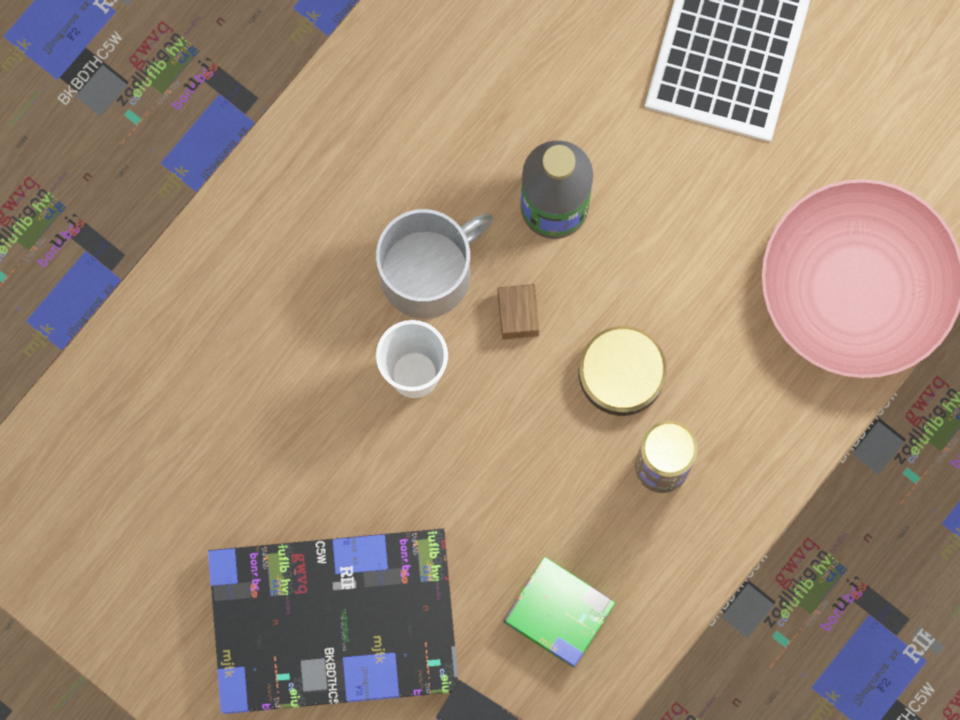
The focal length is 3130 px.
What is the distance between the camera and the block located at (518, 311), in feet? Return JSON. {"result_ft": 10.0}
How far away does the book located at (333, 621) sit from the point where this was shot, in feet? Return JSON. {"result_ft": 9.9}
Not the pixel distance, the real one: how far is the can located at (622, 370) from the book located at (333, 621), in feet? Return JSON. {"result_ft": 1.2}
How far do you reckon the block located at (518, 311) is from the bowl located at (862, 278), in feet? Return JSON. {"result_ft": 1.1}
